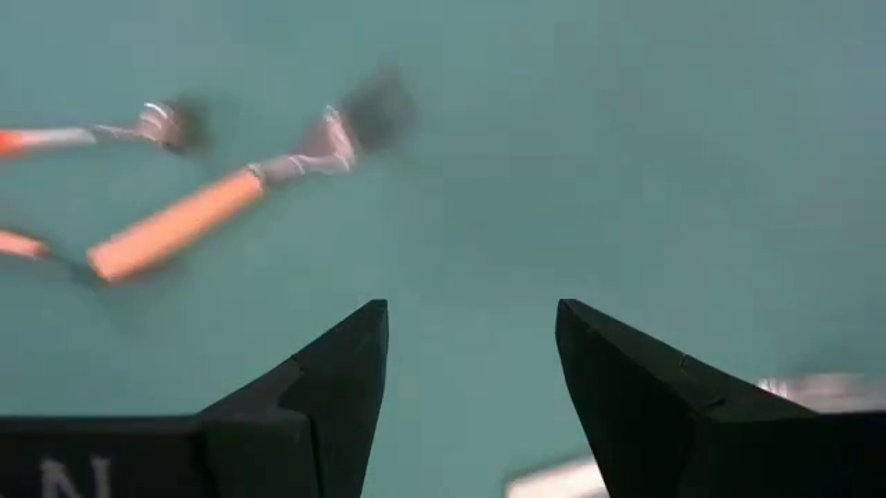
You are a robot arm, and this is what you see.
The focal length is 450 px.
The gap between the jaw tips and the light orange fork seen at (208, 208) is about 20.1 cm.
